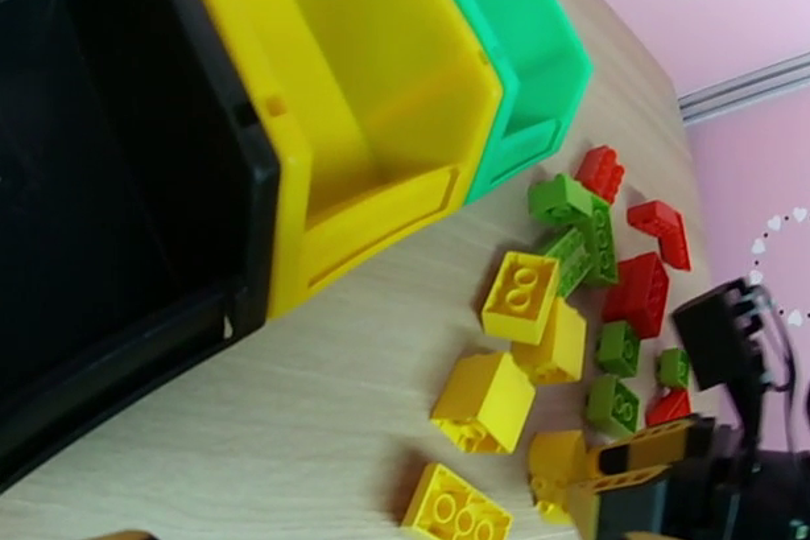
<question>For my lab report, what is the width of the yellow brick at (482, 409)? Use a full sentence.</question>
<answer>A grasp on the yellow brick at (482, 409) requires a jaw opening of about 4.3 centimeters.</answer>
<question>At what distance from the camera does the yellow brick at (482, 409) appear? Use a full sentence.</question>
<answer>Along the camera's viewing axis, the yellow brick at (482, 409) is 24.8 centimeters out.</answer>
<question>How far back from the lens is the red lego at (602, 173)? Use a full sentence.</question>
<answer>In camera coordinates, the red lego at (602, 173) has a depth of 40.8 centimeters.</answer>
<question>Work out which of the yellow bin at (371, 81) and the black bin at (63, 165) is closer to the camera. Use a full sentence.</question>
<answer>In the comparison between the yellow bin at (371, 81) and the black bin at (63, 165), the closer to the camera is the black bin.</answer>
